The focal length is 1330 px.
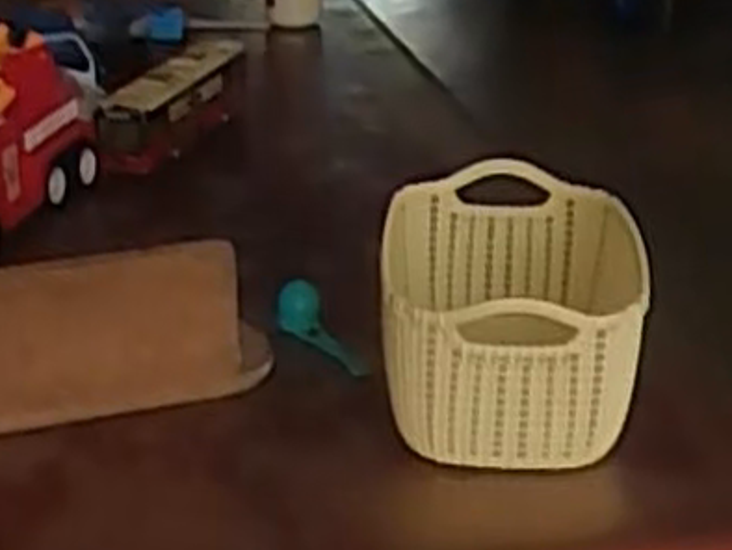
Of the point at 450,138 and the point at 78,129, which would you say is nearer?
the point at 78,129

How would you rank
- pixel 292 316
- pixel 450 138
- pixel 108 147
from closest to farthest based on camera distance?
1. pixel 292 316
2. pixel 108 147
3. pixel 450 138

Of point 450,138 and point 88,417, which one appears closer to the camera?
point 88,417

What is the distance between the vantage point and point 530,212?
32.63 inches

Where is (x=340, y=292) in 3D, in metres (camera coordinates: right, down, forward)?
(-0.018, 0.012, 0.944)

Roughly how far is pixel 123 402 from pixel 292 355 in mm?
121

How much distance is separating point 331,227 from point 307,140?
0.224 meters

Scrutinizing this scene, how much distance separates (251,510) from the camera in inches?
27.01

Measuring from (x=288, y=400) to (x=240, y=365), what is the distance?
0.115 ft

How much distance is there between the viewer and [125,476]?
0.707 metres

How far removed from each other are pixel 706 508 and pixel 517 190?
9.09 inches

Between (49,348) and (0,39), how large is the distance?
1.304 feet

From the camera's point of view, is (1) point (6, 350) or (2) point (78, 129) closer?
(1) point (6, 350)

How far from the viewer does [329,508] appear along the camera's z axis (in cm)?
68.3

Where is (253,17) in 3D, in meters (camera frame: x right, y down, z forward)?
(-0.130, -0.297, 1.527)

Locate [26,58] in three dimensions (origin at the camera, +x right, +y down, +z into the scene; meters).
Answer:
(-0.264, -0.168, 1.021)

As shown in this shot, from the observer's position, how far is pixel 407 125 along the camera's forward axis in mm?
1190

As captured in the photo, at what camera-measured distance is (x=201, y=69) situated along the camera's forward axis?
44.70 inches

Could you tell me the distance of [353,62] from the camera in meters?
1.427

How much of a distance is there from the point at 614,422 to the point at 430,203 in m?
0.202

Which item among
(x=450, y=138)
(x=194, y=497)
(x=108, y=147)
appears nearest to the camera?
(x=194, y=497)

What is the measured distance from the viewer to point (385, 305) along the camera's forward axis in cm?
67.7

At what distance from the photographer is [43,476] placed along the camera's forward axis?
2.308 ft
